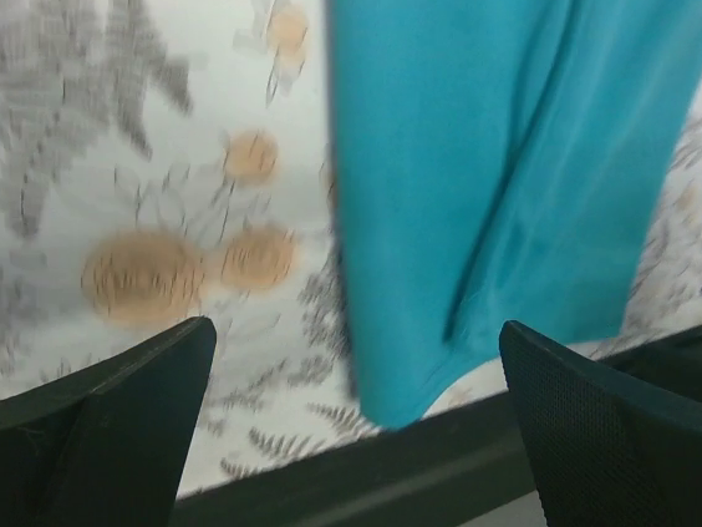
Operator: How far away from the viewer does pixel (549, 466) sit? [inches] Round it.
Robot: 4 inches
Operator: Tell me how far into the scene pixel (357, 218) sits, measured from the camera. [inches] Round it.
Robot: 8 inches
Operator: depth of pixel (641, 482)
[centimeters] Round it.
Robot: 7 centimeters
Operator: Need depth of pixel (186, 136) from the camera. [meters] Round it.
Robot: 0.16 meters
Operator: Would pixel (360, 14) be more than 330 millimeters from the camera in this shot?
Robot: nope
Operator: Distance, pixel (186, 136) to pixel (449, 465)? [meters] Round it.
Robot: 0.26 meters
